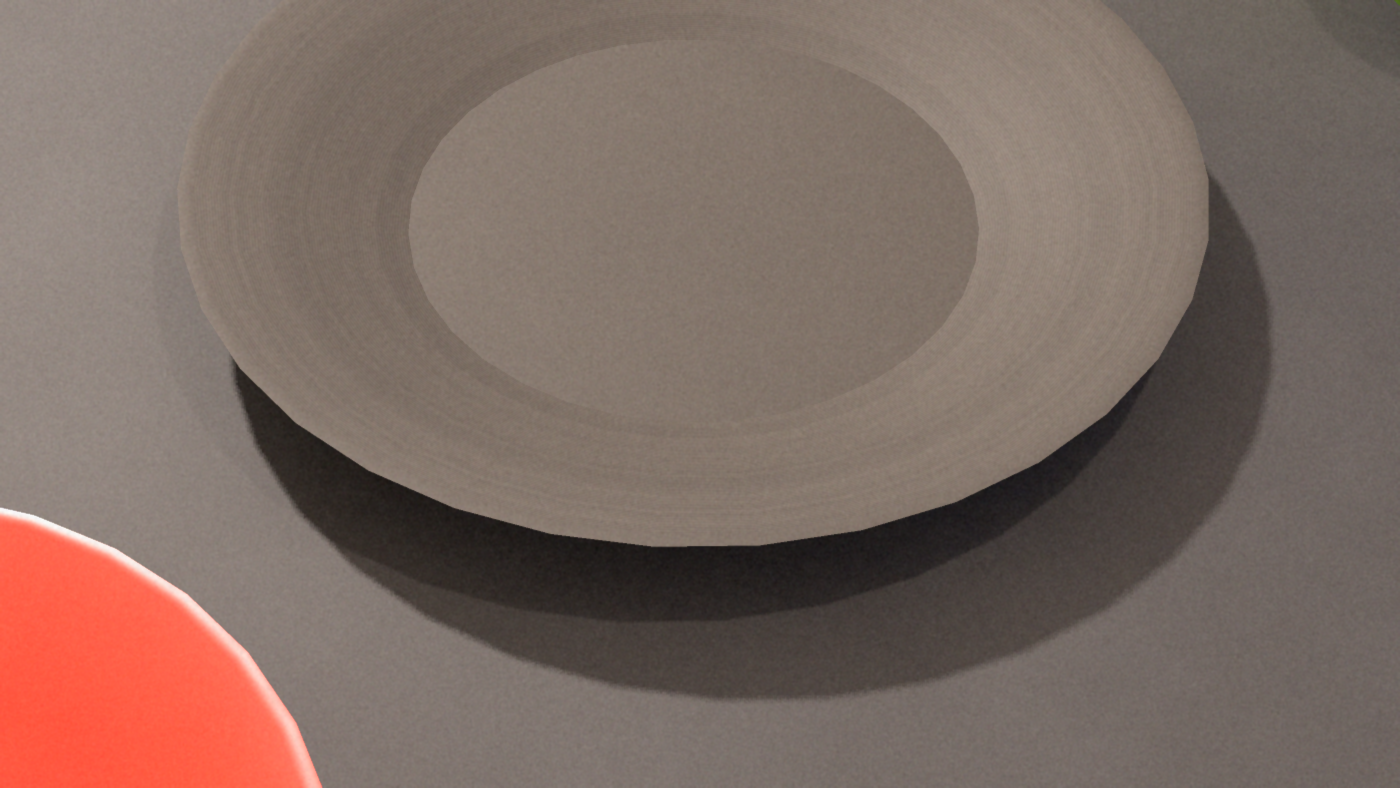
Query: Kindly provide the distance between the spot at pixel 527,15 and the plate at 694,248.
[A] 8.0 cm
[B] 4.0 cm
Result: A
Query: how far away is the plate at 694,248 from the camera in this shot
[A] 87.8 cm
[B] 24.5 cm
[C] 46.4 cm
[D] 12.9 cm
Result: C
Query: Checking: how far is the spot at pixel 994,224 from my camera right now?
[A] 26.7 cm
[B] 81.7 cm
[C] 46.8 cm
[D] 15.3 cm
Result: C
